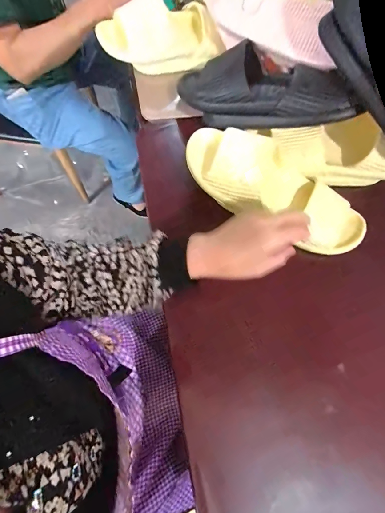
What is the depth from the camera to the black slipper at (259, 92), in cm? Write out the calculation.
Edge pixels: (176, 88), (349, 84)
Actual span across the line of sight ≈ 29.0 cm
Span in the image = √((349 − 176)² + (88 − 84)²) = 173 px
Focal length ≈ 280 px
Depth = focal length × actual span / span in the image = 280 × 29.0 / 173 = 46.9 cm
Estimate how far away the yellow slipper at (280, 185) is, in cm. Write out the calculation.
Edge pixels: (196, 130), (346, 253)
Actual span across the line of sight ≈ 28.9 cm
Span in the image = √((346 − 196)² + (253 − 130)²) = 194 px
Depth = focal length × actual span / span in the image = 280 × 28.9 / 194 = 41.7 cm
